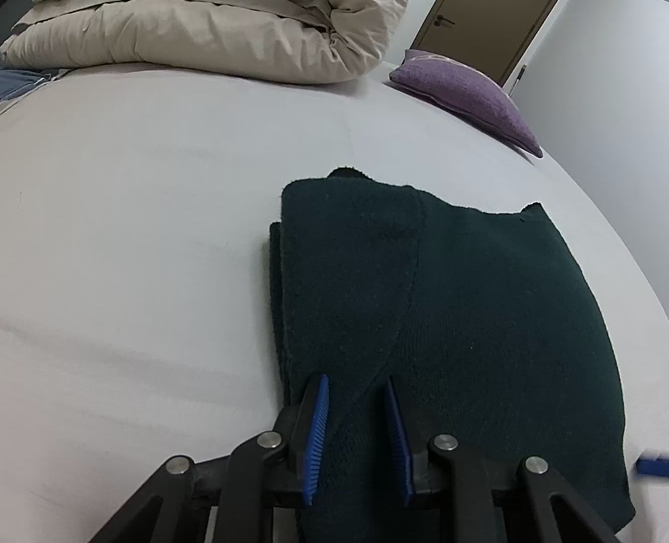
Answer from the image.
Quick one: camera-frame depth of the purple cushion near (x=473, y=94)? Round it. 61 centimeters
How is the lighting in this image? Soft and somewhat dim
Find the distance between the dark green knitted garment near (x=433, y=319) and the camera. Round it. 15 centimeters
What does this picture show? It shows a gripper with blue-lined fingers at a folded dark green fabric item on a white sheet, with a beige duvet and a purple cushion farther back.
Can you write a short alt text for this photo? A robot gripper reaches over a folded dark green cloth item on a bed.
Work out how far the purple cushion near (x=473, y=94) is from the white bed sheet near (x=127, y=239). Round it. 77 centimeters
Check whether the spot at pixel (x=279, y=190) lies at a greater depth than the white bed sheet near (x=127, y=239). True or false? true
